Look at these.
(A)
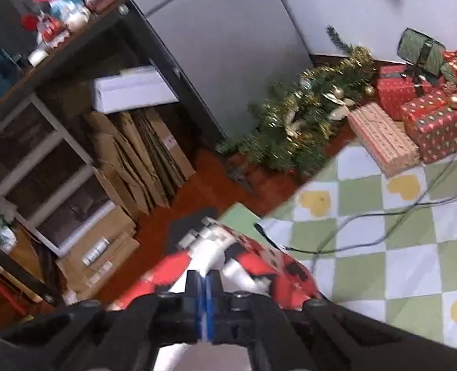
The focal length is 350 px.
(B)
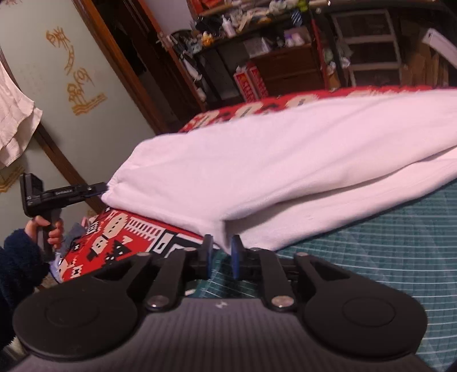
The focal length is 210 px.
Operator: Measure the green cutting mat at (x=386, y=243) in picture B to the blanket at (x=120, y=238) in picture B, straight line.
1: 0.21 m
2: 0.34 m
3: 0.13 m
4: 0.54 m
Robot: 2: 0.34 m
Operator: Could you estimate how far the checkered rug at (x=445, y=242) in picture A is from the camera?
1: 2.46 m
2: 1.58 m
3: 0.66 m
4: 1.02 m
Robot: 3: 0.66 m
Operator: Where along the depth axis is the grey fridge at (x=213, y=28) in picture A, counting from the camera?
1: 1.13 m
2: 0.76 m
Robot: 1: 1.13 m
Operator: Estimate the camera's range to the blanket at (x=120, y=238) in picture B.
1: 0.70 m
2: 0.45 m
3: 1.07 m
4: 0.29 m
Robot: 4: 0.29 m
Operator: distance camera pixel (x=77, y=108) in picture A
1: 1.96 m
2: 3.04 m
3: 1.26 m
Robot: 3: 1.26 m
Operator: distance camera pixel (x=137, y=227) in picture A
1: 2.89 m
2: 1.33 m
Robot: 2: 1.33 m
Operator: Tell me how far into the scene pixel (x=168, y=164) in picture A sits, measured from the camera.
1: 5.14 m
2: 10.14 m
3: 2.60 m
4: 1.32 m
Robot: 4: 1.32 m
